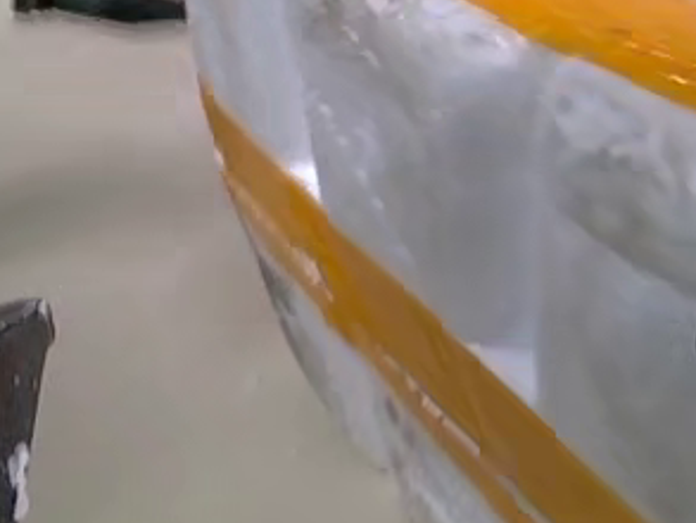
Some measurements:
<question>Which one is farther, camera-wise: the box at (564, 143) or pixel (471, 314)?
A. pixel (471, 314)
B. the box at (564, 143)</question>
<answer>A</answer>
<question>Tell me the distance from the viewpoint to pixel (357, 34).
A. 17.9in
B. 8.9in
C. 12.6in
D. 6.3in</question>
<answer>D</answer>
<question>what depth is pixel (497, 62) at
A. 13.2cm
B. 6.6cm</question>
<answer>A</answer>
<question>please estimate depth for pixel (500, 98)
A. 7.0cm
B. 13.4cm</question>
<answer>B</answer>
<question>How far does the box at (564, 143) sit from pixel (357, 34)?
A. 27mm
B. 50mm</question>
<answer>B</answer>
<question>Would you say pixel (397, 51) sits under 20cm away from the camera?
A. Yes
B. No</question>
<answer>A</answer>
